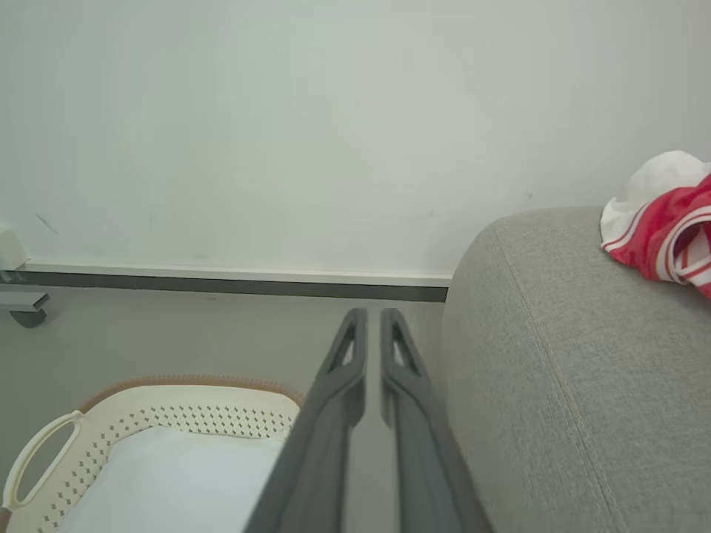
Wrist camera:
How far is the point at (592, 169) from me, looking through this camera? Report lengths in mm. 623
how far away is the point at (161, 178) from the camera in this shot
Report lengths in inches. 29.4
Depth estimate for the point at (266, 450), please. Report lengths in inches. 19.2
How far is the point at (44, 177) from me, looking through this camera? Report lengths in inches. 30.6
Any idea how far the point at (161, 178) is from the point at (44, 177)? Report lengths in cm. 26.1
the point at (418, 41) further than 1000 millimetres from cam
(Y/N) N
